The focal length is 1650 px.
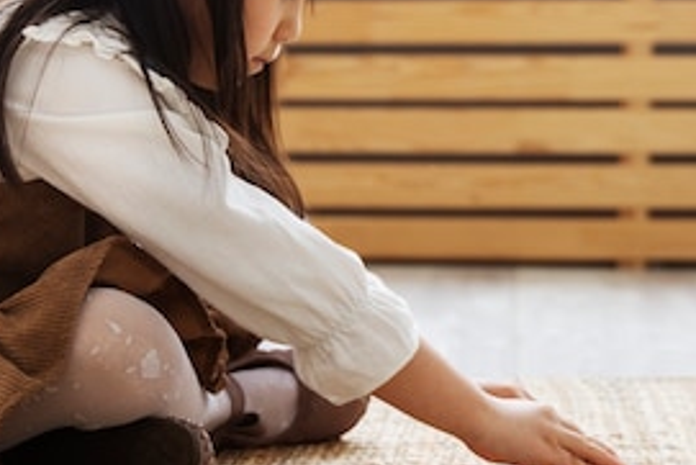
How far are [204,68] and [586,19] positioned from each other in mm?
2289

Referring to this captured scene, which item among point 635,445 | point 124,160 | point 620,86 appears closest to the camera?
point 124,160

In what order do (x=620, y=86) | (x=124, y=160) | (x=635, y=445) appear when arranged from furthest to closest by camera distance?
1. (x=620, y=86)
2. (x=635, y=445)
3. (x=124, y=160)

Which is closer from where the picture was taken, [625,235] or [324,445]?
[324,445]

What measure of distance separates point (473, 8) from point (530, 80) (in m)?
0.20

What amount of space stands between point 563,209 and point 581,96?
25cm

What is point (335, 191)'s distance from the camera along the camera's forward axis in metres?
3.65

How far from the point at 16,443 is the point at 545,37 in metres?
2.40

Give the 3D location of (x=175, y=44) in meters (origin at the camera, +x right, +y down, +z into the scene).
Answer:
(-0.14, -0.15, 1.36)

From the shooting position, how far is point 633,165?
359 centimetres

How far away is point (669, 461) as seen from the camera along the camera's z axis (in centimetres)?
161

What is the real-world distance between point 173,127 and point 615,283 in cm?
215

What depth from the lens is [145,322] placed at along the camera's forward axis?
4.38ft

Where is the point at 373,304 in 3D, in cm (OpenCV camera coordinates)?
(2, 6, 132)

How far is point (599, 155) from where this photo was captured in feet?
11.9

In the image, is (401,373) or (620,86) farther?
(620,86)

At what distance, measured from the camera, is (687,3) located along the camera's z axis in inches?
139

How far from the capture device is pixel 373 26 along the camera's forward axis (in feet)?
11.9

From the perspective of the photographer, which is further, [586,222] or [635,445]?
[586,222]

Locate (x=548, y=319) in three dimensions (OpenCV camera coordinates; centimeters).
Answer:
(34, 15, 275)

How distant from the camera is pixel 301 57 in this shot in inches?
143

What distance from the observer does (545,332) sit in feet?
8.53

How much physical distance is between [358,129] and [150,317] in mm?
2313
